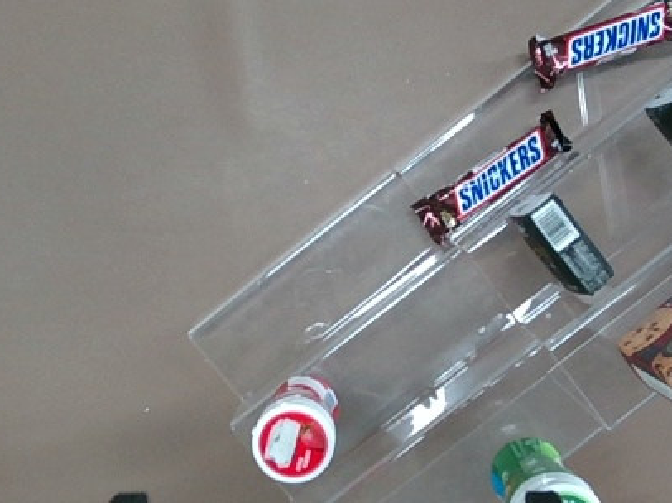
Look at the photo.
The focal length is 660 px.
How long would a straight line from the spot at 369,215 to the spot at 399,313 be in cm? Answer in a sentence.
It comes to 9.1 cm.
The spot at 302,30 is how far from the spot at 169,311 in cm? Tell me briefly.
Best guess: 27.5 cm.
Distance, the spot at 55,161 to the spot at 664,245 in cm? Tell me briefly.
Straight line: 53.8 cm.
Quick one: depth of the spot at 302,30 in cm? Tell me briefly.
Somewhere near 58.5 cm.
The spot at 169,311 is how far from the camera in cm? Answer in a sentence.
It's 60.1 cm away.
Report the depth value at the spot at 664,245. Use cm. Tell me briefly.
About 55.7 cm from the camera.
